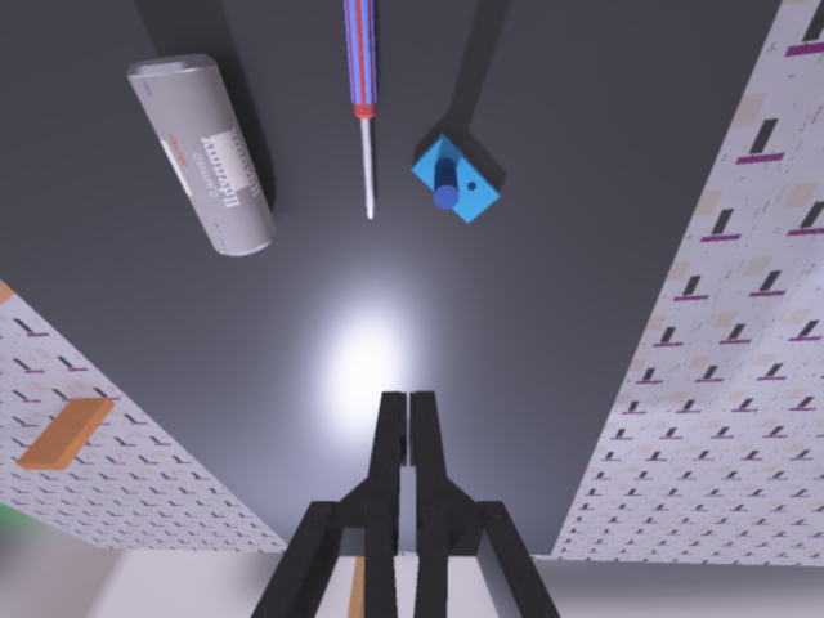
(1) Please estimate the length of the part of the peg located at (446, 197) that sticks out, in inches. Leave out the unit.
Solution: 2
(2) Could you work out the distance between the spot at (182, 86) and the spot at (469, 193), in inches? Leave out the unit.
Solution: 8
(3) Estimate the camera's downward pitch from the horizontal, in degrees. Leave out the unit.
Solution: 48
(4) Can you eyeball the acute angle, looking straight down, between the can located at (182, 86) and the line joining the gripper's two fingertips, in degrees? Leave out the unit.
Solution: 86
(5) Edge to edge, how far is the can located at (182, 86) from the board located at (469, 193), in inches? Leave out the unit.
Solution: 5
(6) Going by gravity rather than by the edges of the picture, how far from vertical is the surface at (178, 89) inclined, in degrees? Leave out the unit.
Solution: 62
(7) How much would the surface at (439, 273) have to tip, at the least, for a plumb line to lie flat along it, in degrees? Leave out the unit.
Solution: 90
